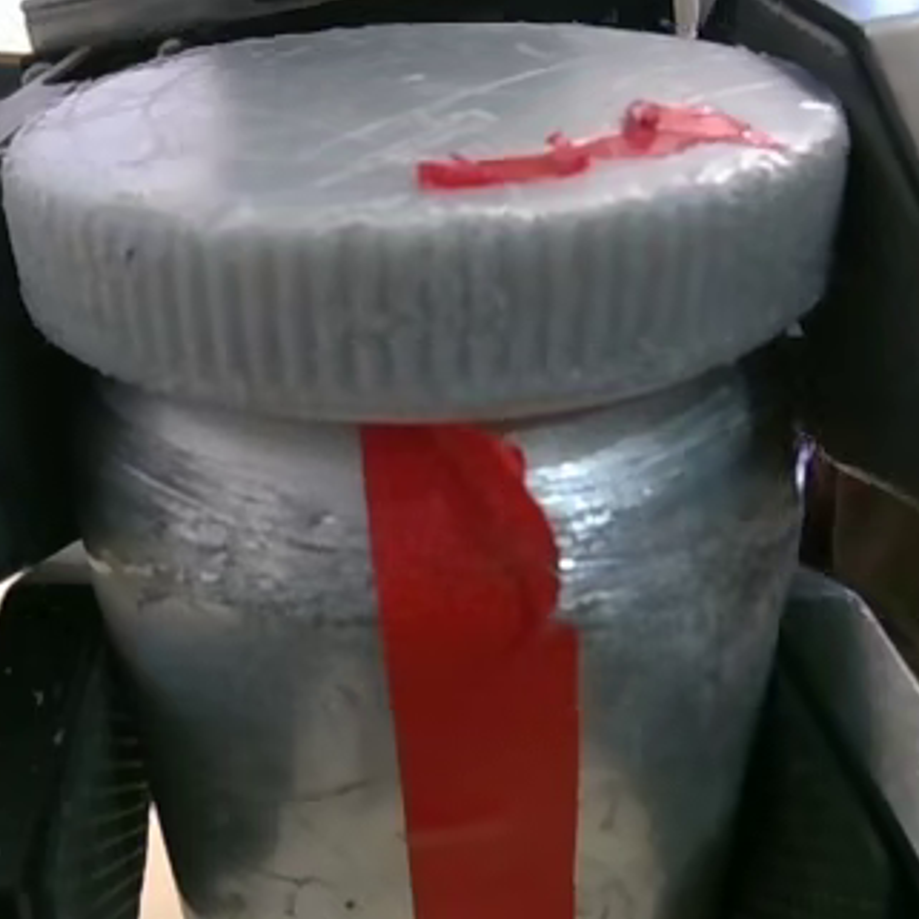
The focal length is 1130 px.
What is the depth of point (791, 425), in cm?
6.5
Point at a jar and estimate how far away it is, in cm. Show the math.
Pixel: (468, 883)
Opposite edges: (101, 596), (783, 596)
Span in pixels = 783 - 101 = 682 px
Actual span ~ 4.0 cm
Depth = focal length * actual span / span in pixels = 1130 * 4.0 / 682 = 6.6 cm
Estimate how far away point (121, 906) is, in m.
0.077
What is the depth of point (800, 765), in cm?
6.7
